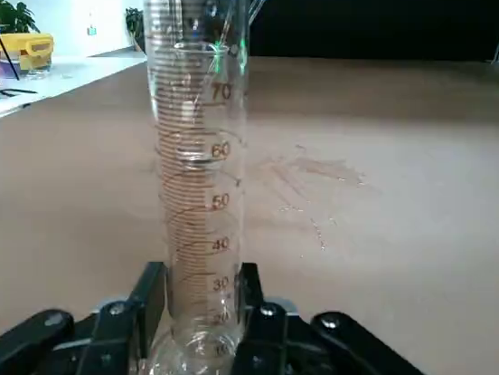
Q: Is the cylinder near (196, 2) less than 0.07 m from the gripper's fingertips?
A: nope
